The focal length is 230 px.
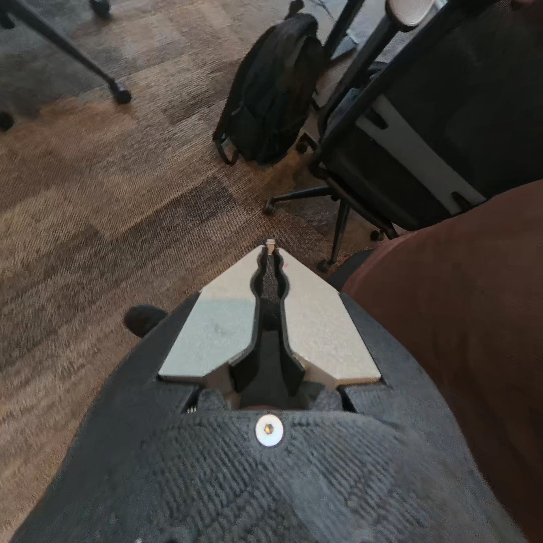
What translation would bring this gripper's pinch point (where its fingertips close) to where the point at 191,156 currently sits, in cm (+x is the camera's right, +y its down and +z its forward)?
(-34.5, -47.9, 83.0)

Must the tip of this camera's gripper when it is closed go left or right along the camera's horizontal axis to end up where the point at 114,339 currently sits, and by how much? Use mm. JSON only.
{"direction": "left", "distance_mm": 547}

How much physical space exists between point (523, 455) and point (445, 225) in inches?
5.89

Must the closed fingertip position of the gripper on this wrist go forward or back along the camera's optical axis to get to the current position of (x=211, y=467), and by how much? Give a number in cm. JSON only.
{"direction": "back", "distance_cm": 10.8}

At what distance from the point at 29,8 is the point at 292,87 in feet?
2.71

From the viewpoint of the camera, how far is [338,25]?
1.15 metres

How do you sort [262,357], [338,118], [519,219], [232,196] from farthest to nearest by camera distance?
[232,196], [338,118], [262,357], [519,219]

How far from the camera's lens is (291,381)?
7.4cm

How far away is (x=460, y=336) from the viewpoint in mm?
138

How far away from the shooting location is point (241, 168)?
105.8 centimetres

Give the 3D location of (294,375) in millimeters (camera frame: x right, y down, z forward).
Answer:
(7, 33, 72)

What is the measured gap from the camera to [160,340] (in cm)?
7.5

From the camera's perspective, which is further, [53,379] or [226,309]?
[53,379]

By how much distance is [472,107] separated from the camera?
17.66 inches

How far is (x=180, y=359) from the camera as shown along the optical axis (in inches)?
2.72

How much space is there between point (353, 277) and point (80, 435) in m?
0.32

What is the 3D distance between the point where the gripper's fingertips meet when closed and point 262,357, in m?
0.18

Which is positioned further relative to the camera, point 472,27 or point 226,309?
point 472,27

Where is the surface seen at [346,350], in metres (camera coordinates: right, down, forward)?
(0.023, 0.025, 0.072)

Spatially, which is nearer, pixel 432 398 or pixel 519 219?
pixel 432 398

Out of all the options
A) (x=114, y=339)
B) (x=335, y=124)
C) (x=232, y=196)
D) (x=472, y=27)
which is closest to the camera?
(x=472, y=27)

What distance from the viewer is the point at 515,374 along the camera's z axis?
11.4cm

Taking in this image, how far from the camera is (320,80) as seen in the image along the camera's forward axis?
4.270ft

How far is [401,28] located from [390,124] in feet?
0.56

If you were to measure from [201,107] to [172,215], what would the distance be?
52.9 cm

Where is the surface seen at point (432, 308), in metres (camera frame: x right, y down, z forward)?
(0.110, 0.026, 0.156)

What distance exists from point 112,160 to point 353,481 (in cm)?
113.7
